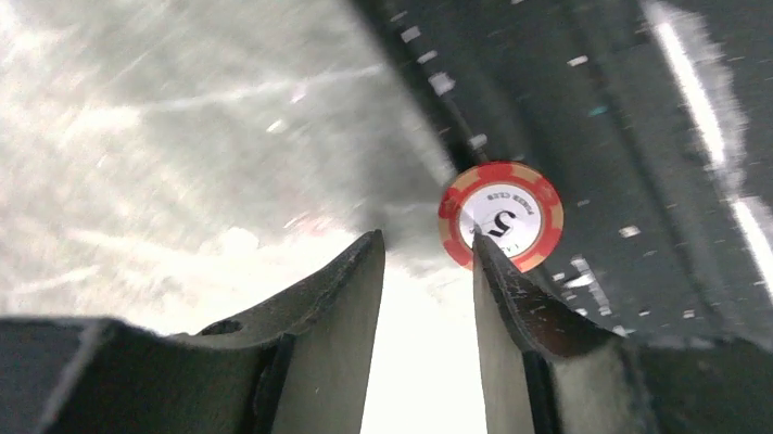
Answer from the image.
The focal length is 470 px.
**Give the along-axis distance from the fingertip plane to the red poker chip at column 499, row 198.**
Approx. 0.010 meters.

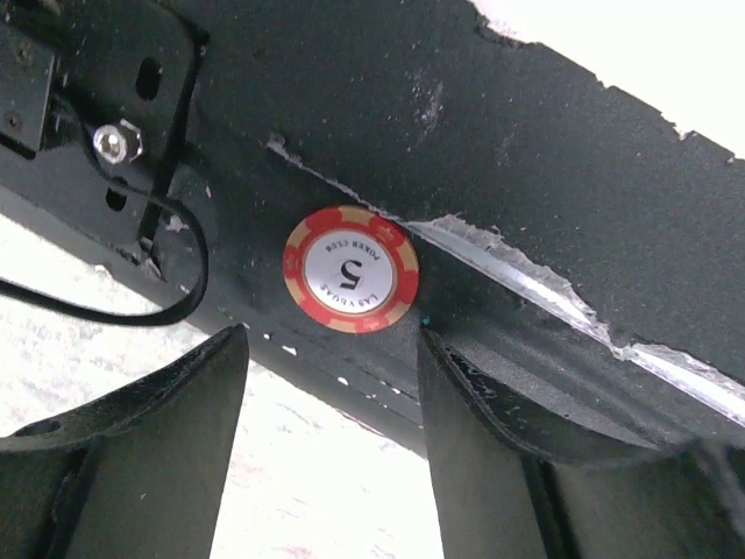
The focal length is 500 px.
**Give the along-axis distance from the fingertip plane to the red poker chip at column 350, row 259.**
Approx. 0.016 meters.

